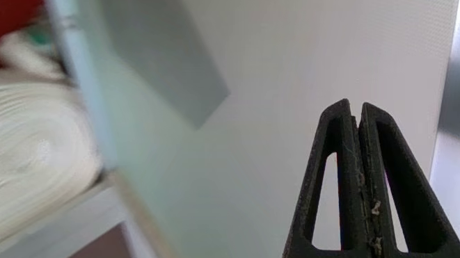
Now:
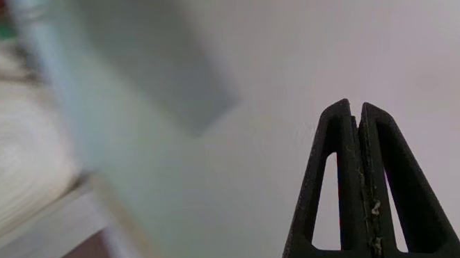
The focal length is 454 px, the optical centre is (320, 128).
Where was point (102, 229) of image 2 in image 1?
[122, 222]
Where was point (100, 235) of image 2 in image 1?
[121, 227]
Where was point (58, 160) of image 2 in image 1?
[85, 155]
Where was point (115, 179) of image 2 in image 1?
[135, 174]
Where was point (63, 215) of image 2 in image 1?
[87, 208]
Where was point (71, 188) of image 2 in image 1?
[95, 181]
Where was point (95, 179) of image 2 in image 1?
[116, 174]
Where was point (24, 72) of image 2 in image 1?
[56, 75]
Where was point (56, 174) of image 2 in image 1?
[83, 167]
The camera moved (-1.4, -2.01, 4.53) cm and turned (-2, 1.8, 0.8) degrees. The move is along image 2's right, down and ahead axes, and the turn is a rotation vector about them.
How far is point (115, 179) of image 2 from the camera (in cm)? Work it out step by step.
Match in image 1: (135, 174)
Lens distortion: small
With the camera's turn undone = (135, 174) rotated by (2, -1.8, -0.8) degrees = (119, 161)
Disparity in y = 161 - 179 = -18 px
Pixels from centre = 161 - 128 = 33 px
Depth = (focal length * move down - pixels from centre * move ahead) / disparity = (454 * (-2.01) - 33 * 4.53) / (-18) = (-912.54 - 149.49) / (-18) = -1062.03 / (-18) = 59.0 cm
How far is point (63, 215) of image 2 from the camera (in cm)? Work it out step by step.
Match in image 1: (87, 208)
Lens distortion: small
With the camera's turn undone = (87, 208) rotated by (2, -1.8, -0.8) degrees = (71, 196)
Disparity in y = 196 - 215 = -19 px
Pixels from centre = 196 - 128 = 68 px
Depth = (focal length * move down - pixels from centre * move ahead) / disparity = (454 * (-2.01) - 68 * 4.53) / (-19) = (-912.54 - 308.04) / (-19) = -1220.58 / (-19) = 64.2 cm
